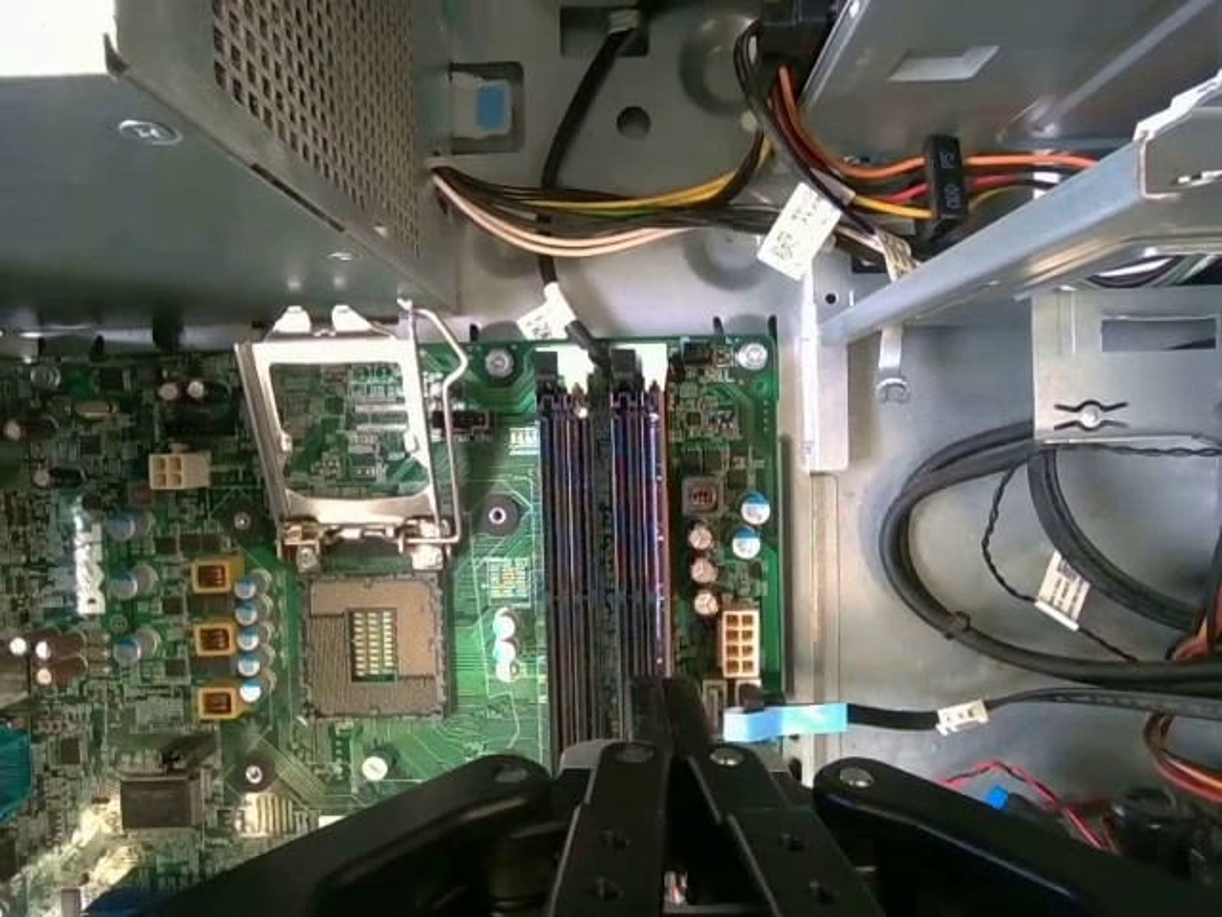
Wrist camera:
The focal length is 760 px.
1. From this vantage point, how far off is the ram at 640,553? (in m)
0.210
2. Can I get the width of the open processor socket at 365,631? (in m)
0.039
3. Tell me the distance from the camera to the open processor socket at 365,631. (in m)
0.217
